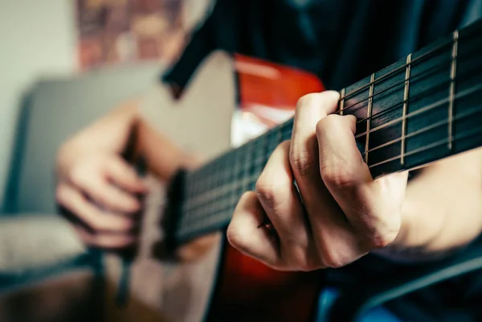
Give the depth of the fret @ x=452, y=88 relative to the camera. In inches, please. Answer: 10.1 in
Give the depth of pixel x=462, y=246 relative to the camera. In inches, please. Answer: 14.9 in
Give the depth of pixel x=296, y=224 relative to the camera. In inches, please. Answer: 12.4 in
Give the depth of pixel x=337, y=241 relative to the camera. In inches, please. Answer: 11.9 in
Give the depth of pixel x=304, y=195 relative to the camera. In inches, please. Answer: 12.1 in
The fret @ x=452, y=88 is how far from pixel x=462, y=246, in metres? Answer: 0.153 m
